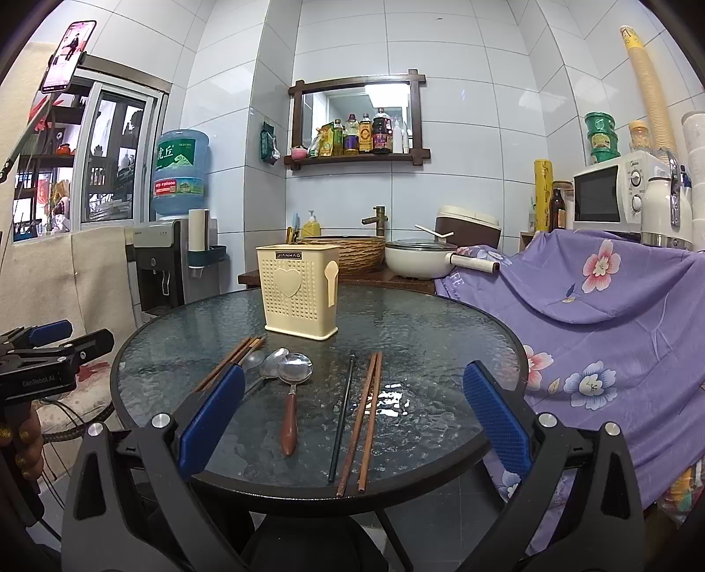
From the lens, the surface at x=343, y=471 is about 18 cm away.
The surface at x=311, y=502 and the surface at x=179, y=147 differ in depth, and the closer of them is the surface at x=311, y=502.
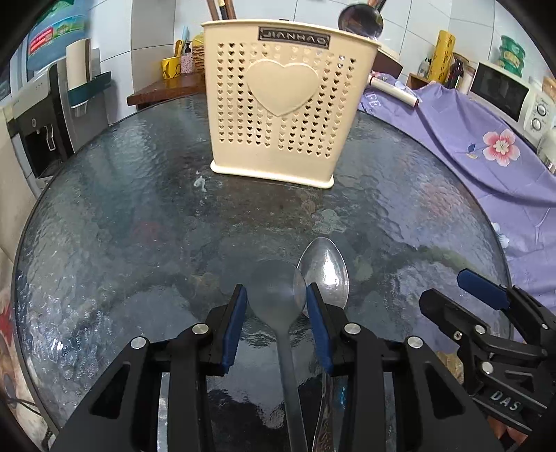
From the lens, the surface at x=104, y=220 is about 16 cm away.
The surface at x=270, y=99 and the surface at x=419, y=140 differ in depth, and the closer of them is the surface at x=270, y=99.
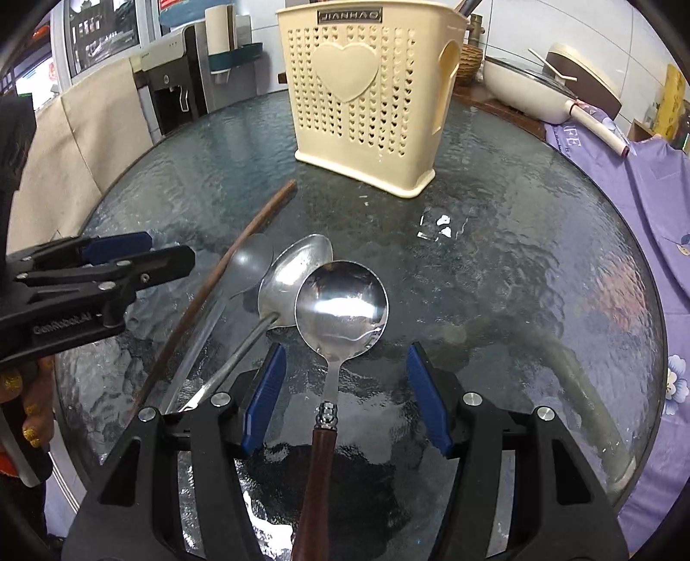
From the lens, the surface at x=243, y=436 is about 6 cm away.
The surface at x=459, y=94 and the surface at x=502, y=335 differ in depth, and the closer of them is the surface at x=502, y=335.
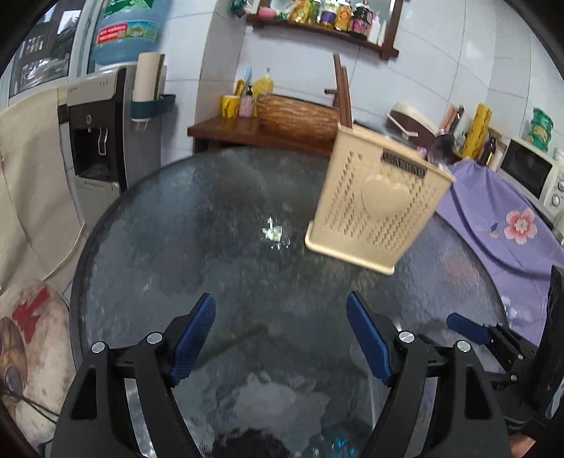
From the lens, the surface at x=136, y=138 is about 60 cm away.
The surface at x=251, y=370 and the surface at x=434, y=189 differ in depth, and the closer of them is the surface at x=251, y=370.
